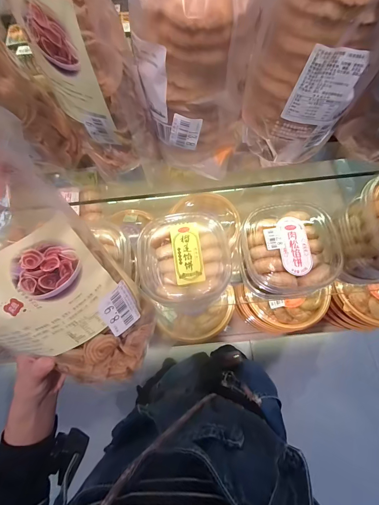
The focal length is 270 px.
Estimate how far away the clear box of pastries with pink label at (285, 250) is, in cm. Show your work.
Opposite edges: (240, 250), (341, 250)
Real size ≈ 19.0 cm
Size in the image = 341 - 240 = 101 px
Distance from the camera = focal length × real size / size in the image = 270 × 19.0 / 101 = 50.8 cm
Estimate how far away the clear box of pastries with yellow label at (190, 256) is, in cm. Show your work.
Opposite edges: (185, 213), (185, 310)
Real size ≈ 18.7 cm
Size in the image = 310 - 213 = 97 px
Distance from the camera = focal length × real size / size in the image = 270 × 18.7 / 97 = 52.1 cm
